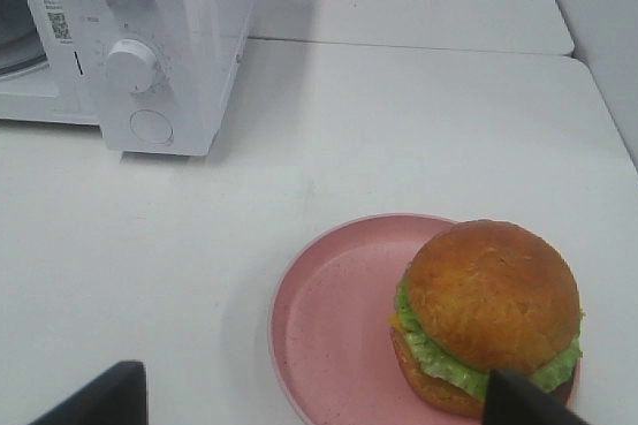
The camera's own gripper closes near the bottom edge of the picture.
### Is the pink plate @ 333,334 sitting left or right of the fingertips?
Right.

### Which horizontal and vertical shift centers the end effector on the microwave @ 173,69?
10.7 cm left and 4.7 cm up.

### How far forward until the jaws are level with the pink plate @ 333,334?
25.9 cm.

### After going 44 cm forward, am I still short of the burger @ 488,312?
No.

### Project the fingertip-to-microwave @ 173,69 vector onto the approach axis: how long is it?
36.9 cm.

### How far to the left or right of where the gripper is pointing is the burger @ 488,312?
9.6 cm right.

